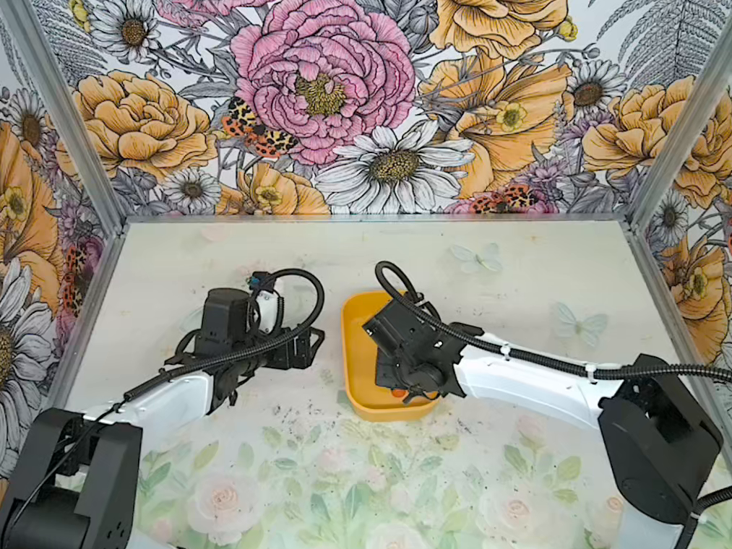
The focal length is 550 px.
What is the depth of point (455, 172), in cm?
118.6
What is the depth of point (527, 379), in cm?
56.2
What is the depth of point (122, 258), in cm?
116.7
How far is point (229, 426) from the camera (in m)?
0.937
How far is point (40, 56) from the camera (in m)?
0.948
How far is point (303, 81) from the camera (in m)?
1.023
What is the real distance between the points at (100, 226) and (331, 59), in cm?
64.7
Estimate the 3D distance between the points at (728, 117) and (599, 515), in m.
0.729
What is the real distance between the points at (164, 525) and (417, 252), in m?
0.699
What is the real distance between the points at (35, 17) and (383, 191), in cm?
71.9
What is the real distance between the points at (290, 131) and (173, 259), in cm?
36.6
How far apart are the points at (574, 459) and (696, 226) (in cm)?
53.7
